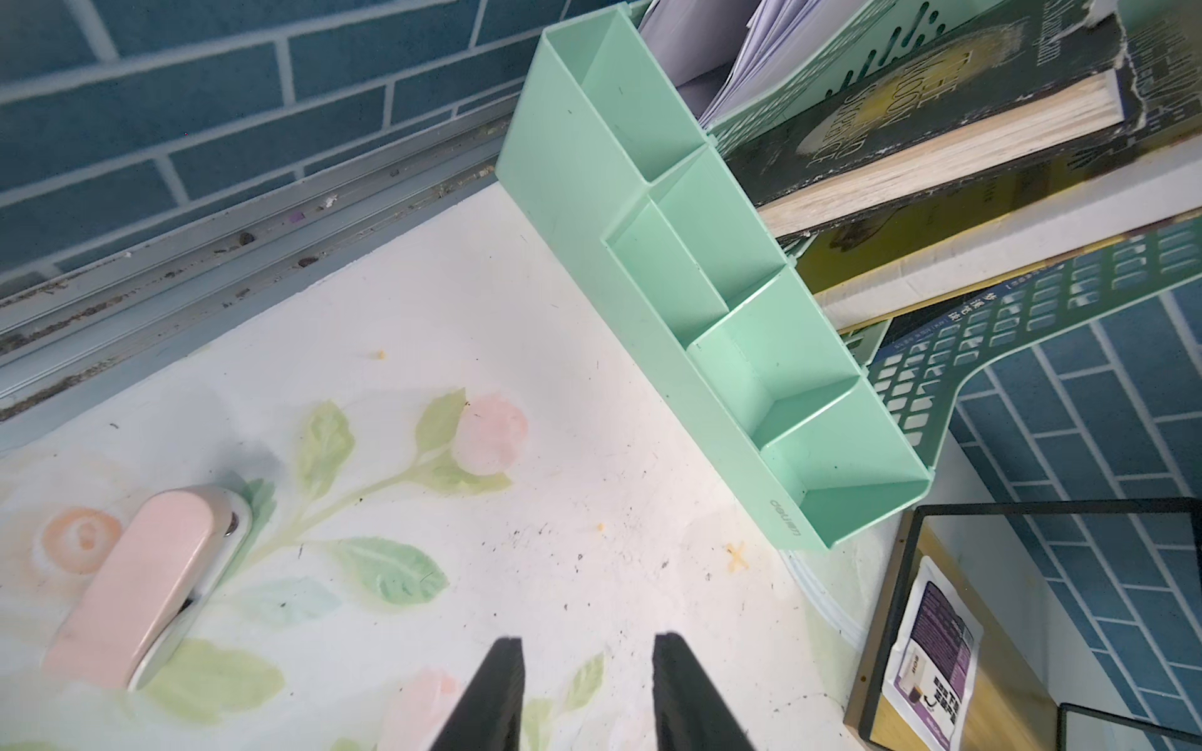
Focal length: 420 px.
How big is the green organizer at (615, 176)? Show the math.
True size: about 33.3 cm
Opposite edges: (536, 52), (851, 534)
Size in the image = sqrt((851 - 536)^2 + (534 - 52)^2) = 576 px
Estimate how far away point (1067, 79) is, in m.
0.175
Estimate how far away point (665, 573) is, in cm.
27.2
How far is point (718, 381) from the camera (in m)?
0.298
